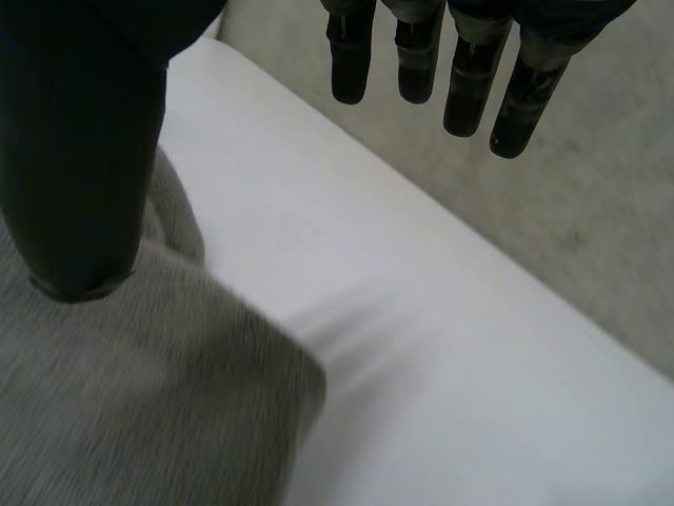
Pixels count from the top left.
Q: Give the depth of pixel (496, 413) relative to the camera. Don't use digits.
A: Thirty-three centimetres
Q: In this picture, how far from the camera is pixel (517, 179)? Don't use digits.
A: Fifty-seven centimetres
Q: closest to cam between pixel (226, 175) and pixel (429, 153)?
A: Pixel (226, 175)
Q: What's the z-distance of pixel (565, 132) from the camera? Don't use digits.
A: Fifty-three centimetres
Q: Let me know the depth of pixel (578, 455). Don't use digits.
A: Thirty-three centimetres
Q: At what distance from the camera does pixel (401, 269) appear? Don't use digits.
A: Forty-four centimetres
